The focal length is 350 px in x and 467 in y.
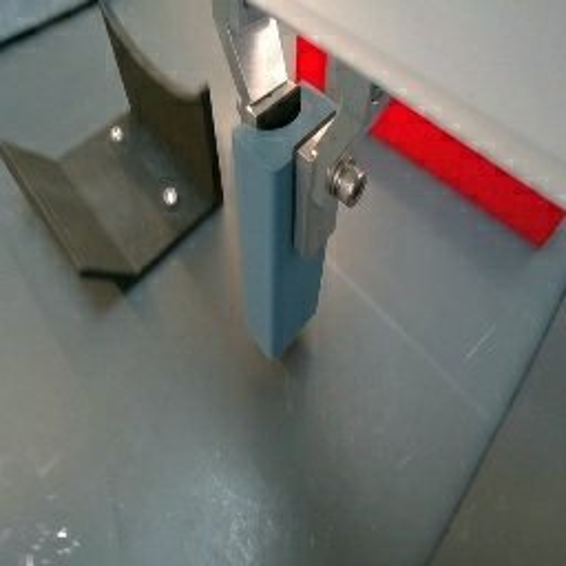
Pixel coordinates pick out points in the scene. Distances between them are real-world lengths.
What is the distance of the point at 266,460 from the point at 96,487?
9.1cm

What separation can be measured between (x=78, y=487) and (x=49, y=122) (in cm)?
24.7

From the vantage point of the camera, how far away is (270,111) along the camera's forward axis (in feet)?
0.43

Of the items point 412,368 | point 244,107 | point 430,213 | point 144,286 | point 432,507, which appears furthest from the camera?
point 430,213

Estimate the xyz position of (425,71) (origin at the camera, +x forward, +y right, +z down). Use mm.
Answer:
(69, 30, -32)

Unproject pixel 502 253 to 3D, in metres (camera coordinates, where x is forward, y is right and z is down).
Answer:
(0.244, 0.162, -0.016)

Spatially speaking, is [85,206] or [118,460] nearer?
[118,460]

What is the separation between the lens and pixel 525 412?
0.18m

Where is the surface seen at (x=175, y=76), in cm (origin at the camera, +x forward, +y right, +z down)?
(33.5, -9.9, -15.2)

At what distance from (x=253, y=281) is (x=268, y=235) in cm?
3.2

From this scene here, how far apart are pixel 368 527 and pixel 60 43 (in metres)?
0.44

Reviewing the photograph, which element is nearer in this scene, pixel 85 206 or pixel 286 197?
pixel 286 197

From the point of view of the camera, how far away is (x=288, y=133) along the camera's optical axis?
130mm

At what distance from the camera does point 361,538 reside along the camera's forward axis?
0.17 meters

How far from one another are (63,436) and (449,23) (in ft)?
0.73

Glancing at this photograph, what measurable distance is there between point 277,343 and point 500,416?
0.435ft

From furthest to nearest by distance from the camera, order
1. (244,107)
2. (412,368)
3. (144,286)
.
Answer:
(144,286) → (412,368) → (244,107)

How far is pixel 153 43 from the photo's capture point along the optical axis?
1.180ft

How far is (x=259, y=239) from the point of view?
149 mm

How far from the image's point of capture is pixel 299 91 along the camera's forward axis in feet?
0.44

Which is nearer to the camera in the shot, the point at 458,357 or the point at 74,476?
the point at 74,476

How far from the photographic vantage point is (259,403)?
0.655 feet

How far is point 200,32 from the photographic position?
1.210ft
